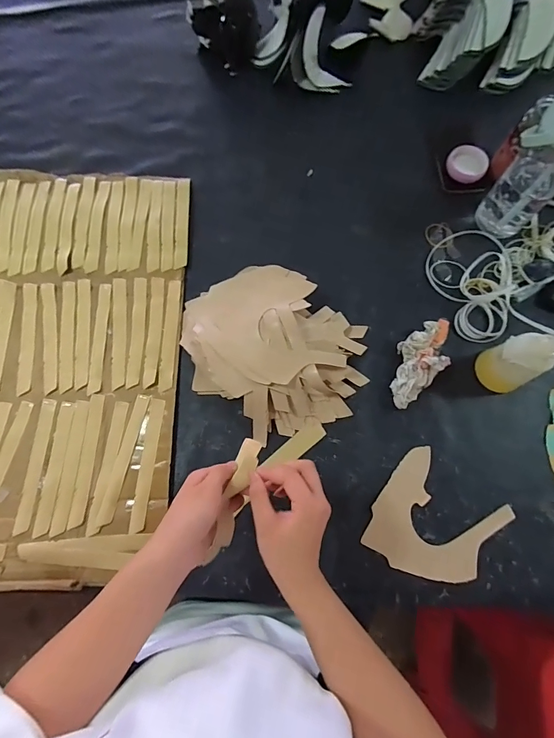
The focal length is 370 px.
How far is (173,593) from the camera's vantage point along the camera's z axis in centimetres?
34.8

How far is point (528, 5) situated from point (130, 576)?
103.2cm

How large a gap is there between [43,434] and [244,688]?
0.41 metres

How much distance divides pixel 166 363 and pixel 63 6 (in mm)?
816

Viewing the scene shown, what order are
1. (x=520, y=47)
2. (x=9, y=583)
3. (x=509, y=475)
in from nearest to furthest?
(x=9, y=583) → (x=509, y=475) → (x=520, y=47)

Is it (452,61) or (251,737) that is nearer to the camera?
(251,737)

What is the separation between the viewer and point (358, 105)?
0.70 meters

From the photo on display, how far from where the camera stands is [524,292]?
584mm

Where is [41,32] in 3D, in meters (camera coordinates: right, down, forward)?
(-0.472, -0.675, 0.744)

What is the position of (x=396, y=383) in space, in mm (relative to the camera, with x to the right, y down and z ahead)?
(172, 20, 536)

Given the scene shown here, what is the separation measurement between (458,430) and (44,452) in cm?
58.0

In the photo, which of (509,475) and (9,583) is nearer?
(9,583)

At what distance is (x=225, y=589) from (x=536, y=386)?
517 millimetres

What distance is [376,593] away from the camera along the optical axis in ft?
1.54

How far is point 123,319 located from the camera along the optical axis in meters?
0.56

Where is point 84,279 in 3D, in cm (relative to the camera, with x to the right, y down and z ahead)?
(-30.1, -14.1, 58.1)

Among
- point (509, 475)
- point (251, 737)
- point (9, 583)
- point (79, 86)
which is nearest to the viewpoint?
point (251, 737)

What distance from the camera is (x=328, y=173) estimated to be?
25.74 inches

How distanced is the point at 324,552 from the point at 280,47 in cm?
85.1

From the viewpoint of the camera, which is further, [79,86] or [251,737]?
[79,86]

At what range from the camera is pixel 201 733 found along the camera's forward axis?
0.23 m

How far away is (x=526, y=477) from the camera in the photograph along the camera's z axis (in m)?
0.52

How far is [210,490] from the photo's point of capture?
36.8cm
